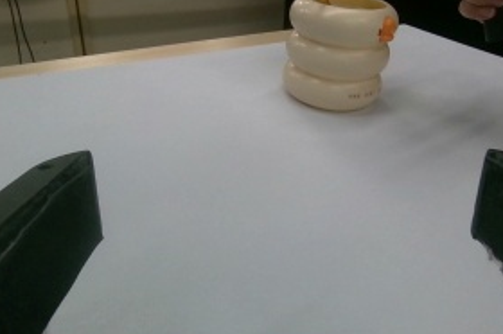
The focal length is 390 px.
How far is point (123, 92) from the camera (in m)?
0.388
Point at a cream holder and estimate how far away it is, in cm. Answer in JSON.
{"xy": [336, 47], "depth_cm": 35.2}
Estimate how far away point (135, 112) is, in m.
0.357
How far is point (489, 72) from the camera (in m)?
0.519
